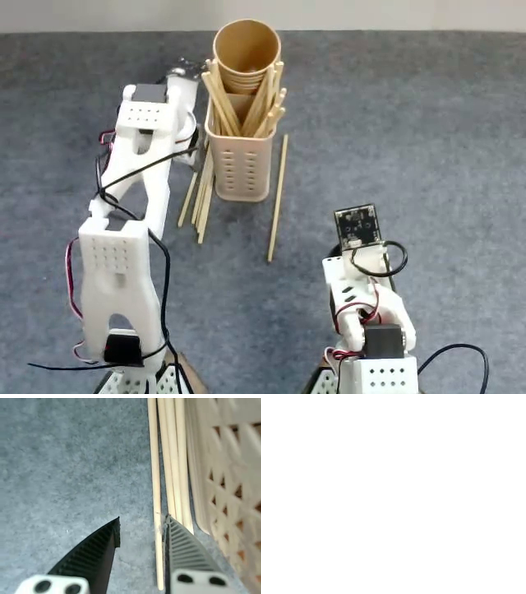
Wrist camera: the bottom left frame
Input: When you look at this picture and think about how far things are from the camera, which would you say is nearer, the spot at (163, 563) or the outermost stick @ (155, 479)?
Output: It's the outermost stick @ (155, 479).
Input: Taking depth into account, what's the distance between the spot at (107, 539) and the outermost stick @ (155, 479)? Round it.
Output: Around 6 cm.
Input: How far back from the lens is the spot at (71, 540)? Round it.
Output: Roughly 16 cm.
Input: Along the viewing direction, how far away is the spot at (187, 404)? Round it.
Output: Maybe 12 cm.
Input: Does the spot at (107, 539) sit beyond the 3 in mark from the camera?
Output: Yes
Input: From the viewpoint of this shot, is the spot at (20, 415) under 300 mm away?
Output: Yes
